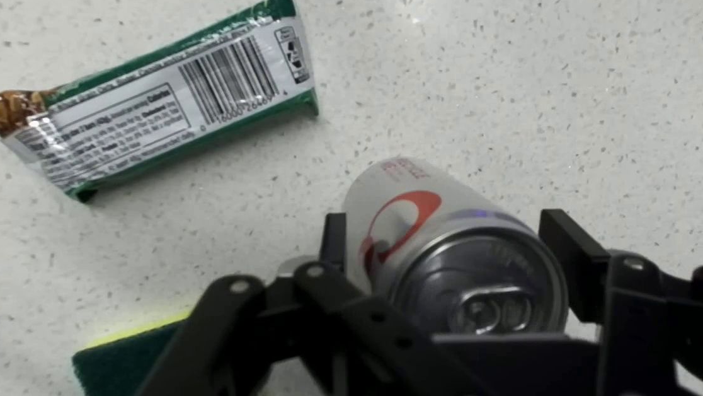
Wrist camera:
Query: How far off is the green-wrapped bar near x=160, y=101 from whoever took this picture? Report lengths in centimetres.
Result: Approx. 19.1 cm.
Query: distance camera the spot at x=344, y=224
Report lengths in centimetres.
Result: Approx. 15.1 cm.
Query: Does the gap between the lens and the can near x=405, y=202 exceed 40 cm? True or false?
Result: False.
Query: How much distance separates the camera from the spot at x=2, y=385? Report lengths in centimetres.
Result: Approx. 22.4 cm.
